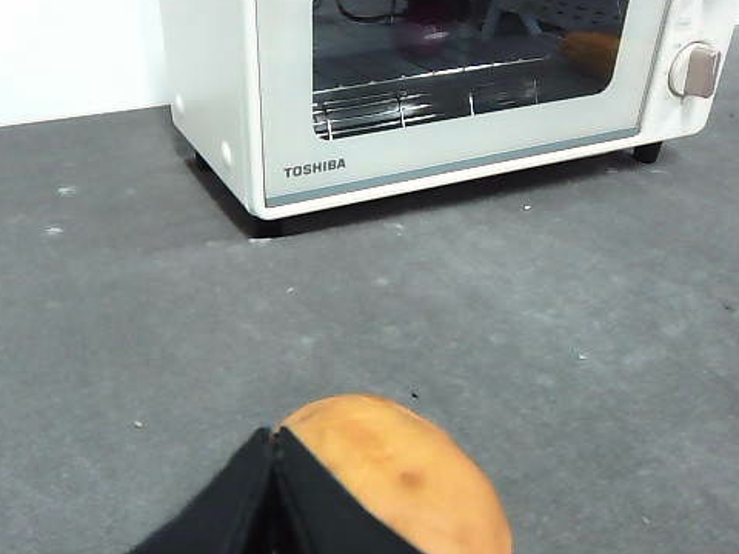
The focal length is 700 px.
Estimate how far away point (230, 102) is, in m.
0.43
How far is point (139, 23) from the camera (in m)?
0.71
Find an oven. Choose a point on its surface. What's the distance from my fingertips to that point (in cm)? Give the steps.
Where the fingertips would meet: pixel (277, 478), depth ≈ 12.3 cm
Oven: pixel (216, 65), depth ≈ 43.3 cm
Forward = object depth − fingertip depth = 43.3 − 12.3 = 31.0 cm
Right of the fingertips ≈ -3.5 cm
Down from the fingertips ≈ -18.1 cm
Straight-line distance = √(forward² + right² + down²) = √(31.0² + (-3.5)² + (-18.1)²) = 36.1 cm
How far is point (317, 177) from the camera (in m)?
0.44
